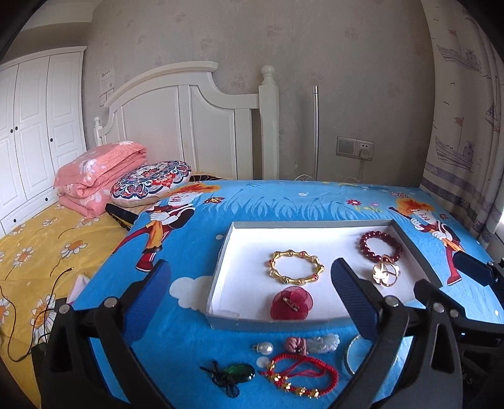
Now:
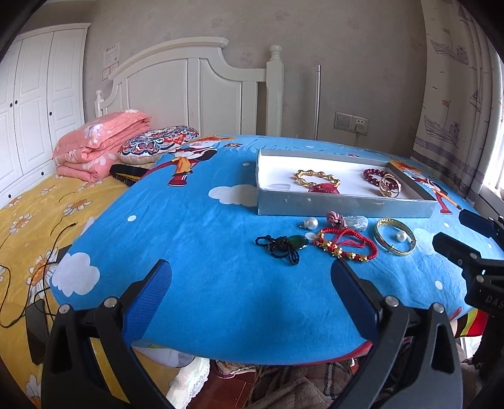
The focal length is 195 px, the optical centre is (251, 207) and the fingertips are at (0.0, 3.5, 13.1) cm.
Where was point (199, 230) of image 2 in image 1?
[152, 343]
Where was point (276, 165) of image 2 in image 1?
[250, 242]
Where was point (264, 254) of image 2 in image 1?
[208, 381]
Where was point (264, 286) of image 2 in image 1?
out of view
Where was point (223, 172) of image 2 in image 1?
[193, 250]
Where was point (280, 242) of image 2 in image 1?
[220, 377]
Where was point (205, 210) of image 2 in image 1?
[162, 314]
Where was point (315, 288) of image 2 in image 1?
out of view
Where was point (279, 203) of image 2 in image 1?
[231, 324]
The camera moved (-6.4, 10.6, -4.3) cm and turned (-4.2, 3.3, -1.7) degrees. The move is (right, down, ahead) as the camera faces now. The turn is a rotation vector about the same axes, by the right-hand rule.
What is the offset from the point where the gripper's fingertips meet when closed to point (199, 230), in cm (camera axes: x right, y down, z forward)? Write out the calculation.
Match in image 1: (152, 343)
Lens distortion: too large to triangulate
Estimated depth ≈ 19.9 cm
Right of the camera ≈ -5.5 cm
Down from the camera ≈ 2.5 cm
Offset = (right, down, depth) − fingertips = (-5.5, 2.5, 19.9) − (0.0, 3.5, 13.1) = (-5.5, -1.0, 6.8) cm
Would the fingertips close on that exact spot? no
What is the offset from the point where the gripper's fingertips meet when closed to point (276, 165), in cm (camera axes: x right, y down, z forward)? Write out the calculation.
Match in image 1: (250, 242)
Lens distortion: small
Without the rotation = (250, 242) rotated by (4.2, -3.3, 1.7) degrees = (238, 227)
Parallax in y = 227 − 165 = 62 px
Pixels from centre = 227 − 207 = 20 px
Depth = (focal length × move down − pixels from centre × move ahead) / parallax = (195 × 10.6 − 20 × (-4.3)) / 62 = (2067 − (-86)) / 62 = 2153 / 62 = 34.7 cm
Right of the camera ≈ 4.6 cm
Down from the camera ≈ -7.7 cm
Offset = (right, down, depth) − fingertips = (4.6, -7.7, 34.7) − (0.0, 3.5, 13.1) = (4.6, -11.2, 21.6) cm
Would the fingertips close on that exact spot? no
